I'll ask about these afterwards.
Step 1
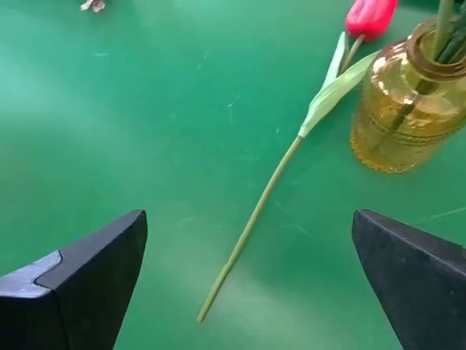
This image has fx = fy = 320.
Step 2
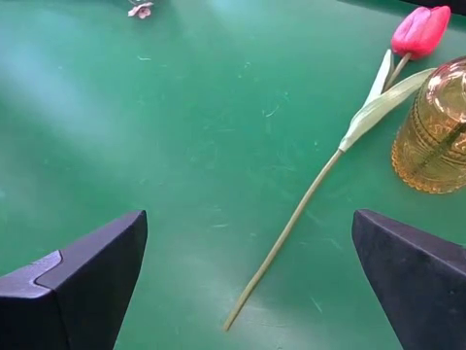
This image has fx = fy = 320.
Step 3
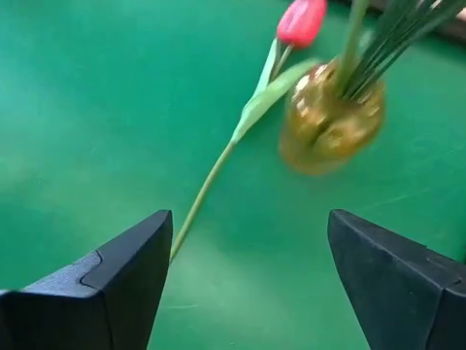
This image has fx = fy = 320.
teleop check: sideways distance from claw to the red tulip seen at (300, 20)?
Right by 5.2 centimetres
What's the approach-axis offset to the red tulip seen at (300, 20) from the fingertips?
20.9 centimetres
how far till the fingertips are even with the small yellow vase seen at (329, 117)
9.2 centimetres
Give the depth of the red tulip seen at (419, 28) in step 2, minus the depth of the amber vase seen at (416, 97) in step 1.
9.5 centimetres
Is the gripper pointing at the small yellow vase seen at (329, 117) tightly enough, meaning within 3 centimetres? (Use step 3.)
No
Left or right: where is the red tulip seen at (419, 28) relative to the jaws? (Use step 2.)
Right
